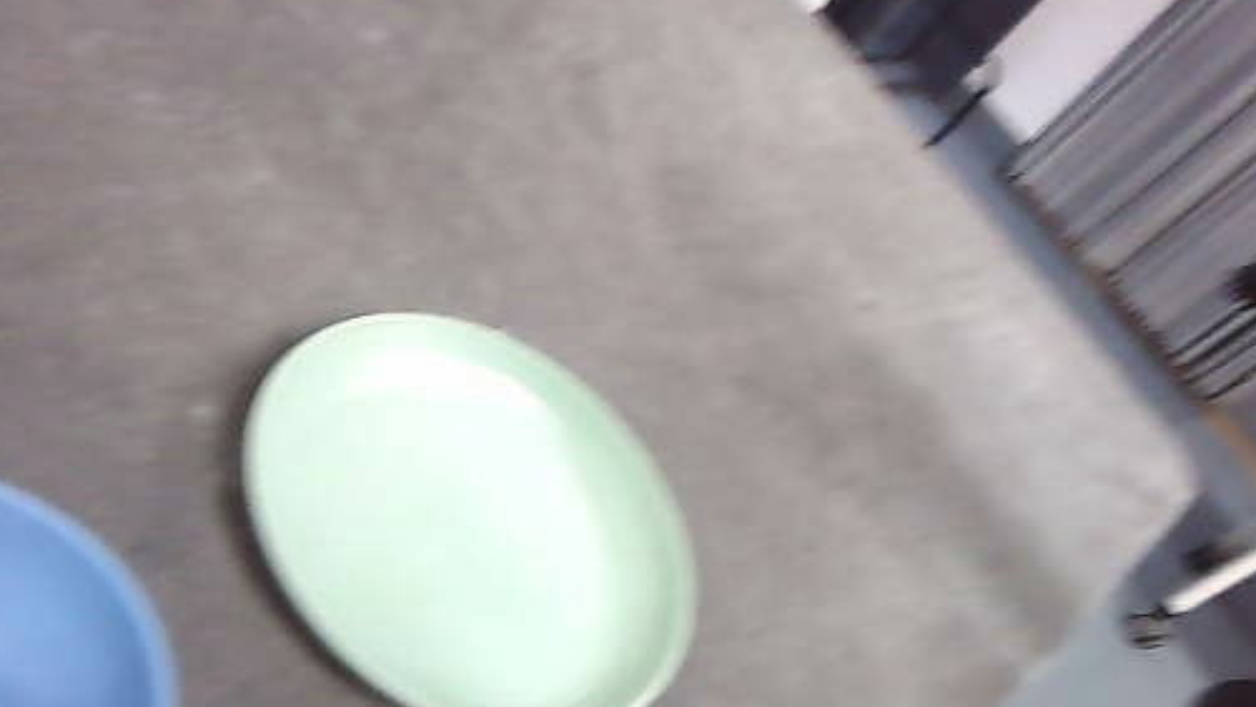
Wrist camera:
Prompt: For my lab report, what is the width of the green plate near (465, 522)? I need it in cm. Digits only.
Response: 20.1

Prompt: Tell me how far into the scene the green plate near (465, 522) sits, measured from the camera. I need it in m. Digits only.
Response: 0.483

